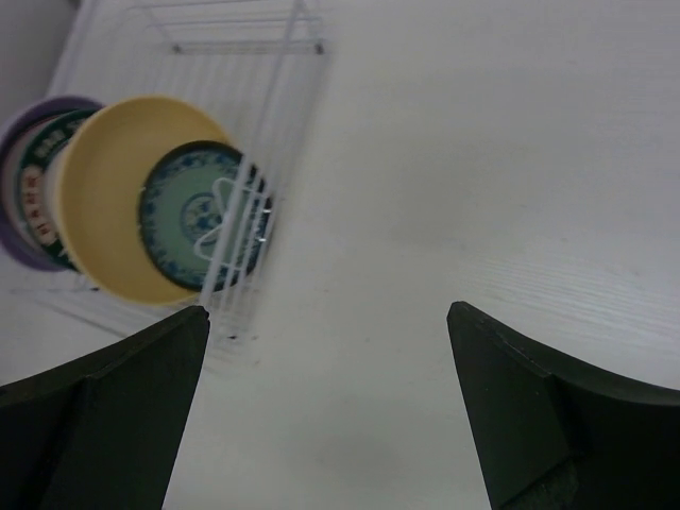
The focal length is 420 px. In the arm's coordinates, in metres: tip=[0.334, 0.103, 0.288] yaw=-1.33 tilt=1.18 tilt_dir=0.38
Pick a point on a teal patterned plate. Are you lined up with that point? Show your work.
Teal patterned plate: pixel (181, 213)
Going straight down, the gripper lands at: (432, 353)
Error right in the picture ≈ -0.212 m
Error up in the picture ≈ 0.130 m
Picture right, in the arm's axes = (cos(yaw), sin(yaw)) = (cos(-1.33), sin(-1.33)) = (0.238, -0.971)
Picture up, in the arm's axes = (-sin(yaw), cos(yaw)) = (0.971, 0.238)
Move = error right × picture right + error up × picture up = -0.212 × (0.238, -0.971) + 0.130 × (0.971, 0.238) = (0.076, 0.237) m
Goal = tip + move = (0.334, 0.103) + (0.076, 0.237) = (0.410, 0.340) m
Distance to move = √(0.076² + 0.237²) = 0.249 m
Lined up (within 0.02 m)? 0.249 ≥ 0.02, so no
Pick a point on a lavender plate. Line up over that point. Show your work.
Lavender plate: pixel (46, 108)
Going straight down, the gripper lands at: (432, 353)
Error right in the picture ≈ -0.338 m
Error up in the picture ≈ 0.237 m
Picture right, in the arm's axes = (cos(yaw), sin(yaw)) = (cos(-1.33), sin(-1.33)) = (0.238, -0.971)
Picture up, in the arm's axes = (-sin(yaw), cos(yaw)) = (0.971, 0.238)
Move = error right × picture right + error up × picture up = -0.338 × (0.238, -0.971) + 0.237 × (0.971, 0.238) = (0.150, 0.385) m
Goal = tip + move = (0.334, 0.103) + (0.150, 0.385) = (0.484, 0.488) m
Distance to move = √(0.150² + 0.385²) = 0.413 m
Lined up already (within 0.02 m)? 0.413 ≥ 0.02, so no
